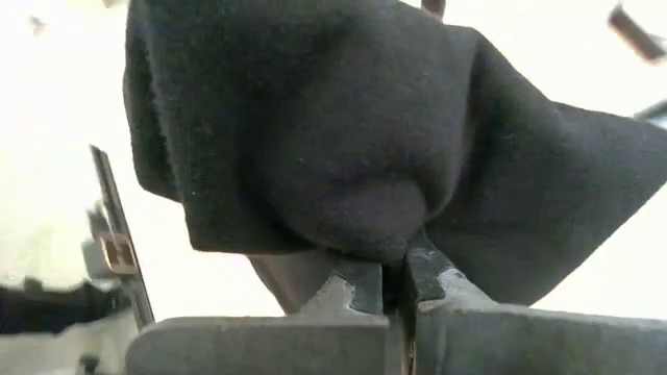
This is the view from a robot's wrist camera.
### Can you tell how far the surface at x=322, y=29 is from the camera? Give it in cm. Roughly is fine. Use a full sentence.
The surface at x=322, y=29 is at a depth of 8 cm.

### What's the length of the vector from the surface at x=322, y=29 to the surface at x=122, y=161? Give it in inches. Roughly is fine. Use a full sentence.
Taking depth into account, the surface at x=322, y=29 and the surface at x=122, y=161 are 19 in apart.

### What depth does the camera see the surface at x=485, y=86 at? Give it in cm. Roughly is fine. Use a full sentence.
The camera sees the surface at x=485, y=86 at a depth of 11 cm.

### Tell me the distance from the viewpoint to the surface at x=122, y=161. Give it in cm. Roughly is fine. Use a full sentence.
From where the picture was taken, the surface at x=122, y=161 is about 48 cm away.

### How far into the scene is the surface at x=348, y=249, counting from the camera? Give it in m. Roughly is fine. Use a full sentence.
In this image, the depth of the surface at x=348, y=249 is roughly 0.09 m.

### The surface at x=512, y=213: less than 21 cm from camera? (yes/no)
Yes

